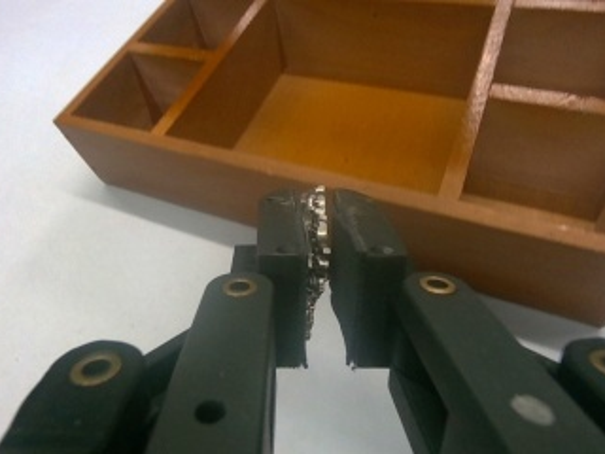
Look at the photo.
**In three-dimensional space, how far apart are point (148, 279) and point (520, 309)? [centimeters] Round it. Spell it out.**
seventeen centimetres

**between point (148, 279) and point (248, 165) which is further from camera**
point (148, 279)

**Distance of point (435, 286) from camera < 5 centimetres?**
no

**Point (220, 231) vs point (424, 260): how much deeper into the scene is the first? [centimeters] Round it. Spell it out.**
four centimetres

